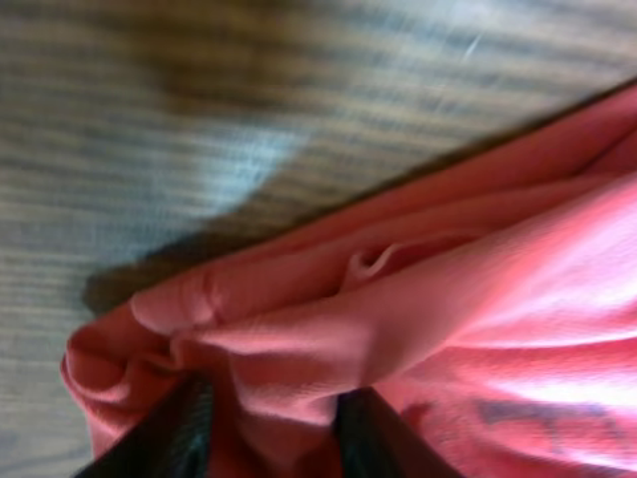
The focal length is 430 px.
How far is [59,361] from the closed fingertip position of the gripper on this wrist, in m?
0.07

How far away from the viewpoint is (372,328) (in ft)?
0.26

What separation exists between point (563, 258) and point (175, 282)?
0.07 m

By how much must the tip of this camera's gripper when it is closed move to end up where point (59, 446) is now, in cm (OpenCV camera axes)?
(-7.9, 3.8, 4.5)

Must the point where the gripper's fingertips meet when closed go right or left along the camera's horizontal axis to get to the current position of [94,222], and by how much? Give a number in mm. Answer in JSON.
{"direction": "left", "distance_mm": 37}

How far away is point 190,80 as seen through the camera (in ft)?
0.23

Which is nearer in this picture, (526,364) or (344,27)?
(344,27)

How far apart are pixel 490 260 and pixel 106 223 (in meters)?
0.07

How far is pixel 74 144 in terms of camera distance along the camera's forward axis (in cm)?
7.6

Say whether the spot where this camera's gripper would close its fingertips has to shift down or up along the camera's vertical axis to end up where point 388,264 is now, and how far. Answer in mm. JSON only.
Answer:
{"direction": "up", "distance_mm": 29}

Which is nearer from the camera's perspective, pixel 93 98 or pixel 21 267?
pixel 93 98

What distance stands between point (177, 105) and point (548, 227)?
0.07 metres

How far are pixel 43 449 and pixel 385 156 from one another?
0.15 m

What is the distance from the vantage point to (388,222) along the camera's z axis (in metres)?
0.09

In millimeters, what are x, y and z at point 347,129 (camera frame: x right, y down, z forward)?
(5, -20, 81)

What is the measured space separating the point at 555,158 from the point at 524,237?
0.059ft

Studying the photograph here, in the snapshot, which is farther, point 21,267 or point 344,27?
point 21,267

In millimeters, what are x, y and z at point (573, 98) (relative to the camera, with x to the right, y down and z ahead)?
(46, -25, 82)

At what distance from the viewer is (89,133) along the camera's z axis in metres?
0.07

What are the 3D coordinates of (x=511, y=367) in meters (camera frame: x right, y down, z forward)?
(0.040, 0.027, 0.093)

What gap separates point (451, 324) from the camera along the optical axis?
79 millimetres

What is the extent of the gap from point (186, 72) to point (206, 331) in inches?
1.96

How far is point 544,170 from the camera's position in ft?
0.28

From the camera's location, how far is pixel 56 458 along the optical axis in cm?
14.5

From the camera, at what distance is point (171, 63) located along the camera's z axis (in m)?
0.07
